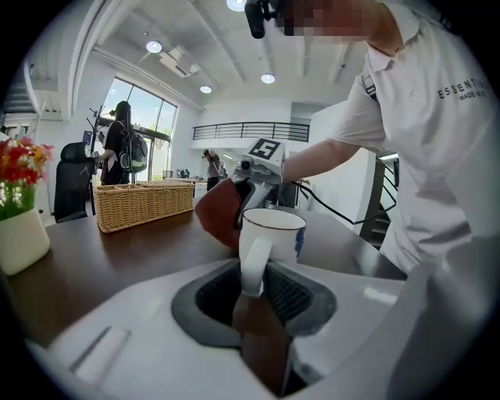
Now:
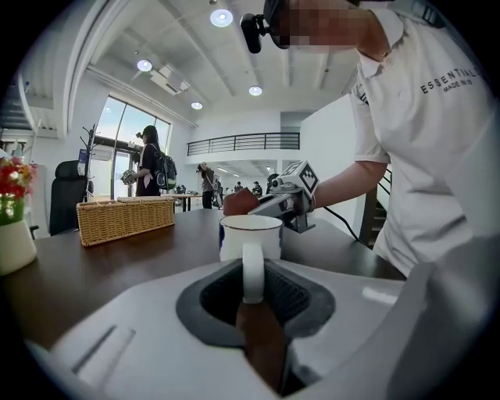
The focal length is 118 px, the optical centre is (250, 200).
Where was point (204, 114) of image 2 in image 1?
[212, 98]
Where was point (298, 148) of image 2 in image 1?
[306, 140]
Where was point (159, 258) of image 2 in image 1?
[194, 243]
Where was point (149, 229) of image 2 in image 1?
[171, 214]
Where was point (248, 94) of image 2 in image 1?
[260, 82]
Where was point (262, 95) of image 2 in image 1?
[275, 84]
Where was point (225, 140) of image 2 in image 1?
[232, 126]
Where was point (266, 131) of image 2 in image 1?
[275, 121]
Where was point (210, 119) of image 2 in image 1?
[219, 104]
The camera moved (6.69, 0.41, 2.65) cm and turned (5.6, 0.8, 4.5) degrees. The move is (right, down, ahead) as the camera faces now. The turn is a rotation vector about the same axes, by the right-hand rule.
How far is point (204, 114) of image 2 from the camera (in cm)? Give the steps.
Match in image 1: (212, 98)
Lens distortion: too large to triangulate
Depth: about 579.8 cm
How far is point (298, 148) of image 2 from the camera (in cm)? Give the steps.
Match in image 1: (306, 140)
Lens distortion: too large to triangulate
Depth: about 473.3 cm
